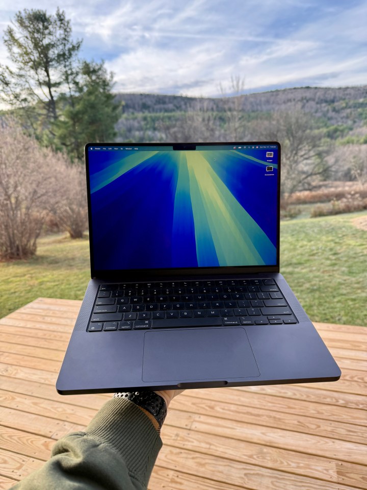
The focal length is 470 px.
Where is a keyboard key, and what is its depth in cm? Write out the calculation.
Position in the image: (186, 322)
Edge pixels: (152, 324), (221, 321)
Size in the image = sqrt((221 - 152)^2 + (324 - 321)^2) = 69 px
True size: about 9.4 cm
Distance = focal length * true size / size in the image = 470 * 9.4 / 69 = 64.0 cm
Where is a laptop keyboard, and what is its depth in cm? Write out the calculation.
Position in the image: (190, 304)
Edge pixels: (94, 308), (286, 301)
Size in the image = sqrt((286 - 94)^2 + (308 - 301)^2) = 192 px
True size: about 27.3 cm
Distance = focal length * true size / size in the image = 470 * 27.3 / 192 = 66.8 cm
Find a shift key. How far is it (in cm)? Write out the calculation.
Position in the image: (106, 317)
Edge pixels: (90, 318), (122, 316)
Size in the image = sqrt((122 - 90)^2 + (318 - 316)^2) = 32 px
True size: about 4.3 cm
Distance = focal length * true size / size in the image = 470 * 4.3 / 32 = 63.2 cm
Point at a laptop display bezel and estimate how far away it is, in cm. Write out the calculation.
Position in the image: (182, 270)
Edge pixels: (90, 231), (278, 215)
Size in the image = sqrt((278 - 90)^2 + (231 - 215)^2) = 189 px
True size: about 29.4 cm
Distance = focal length * true size / size in the image = 470 * 29.4 / 189 = 73.1 cm
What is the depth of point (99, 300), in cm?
67.3
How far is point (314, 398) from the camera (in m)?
0.97
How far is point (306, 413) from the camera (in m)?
0.93
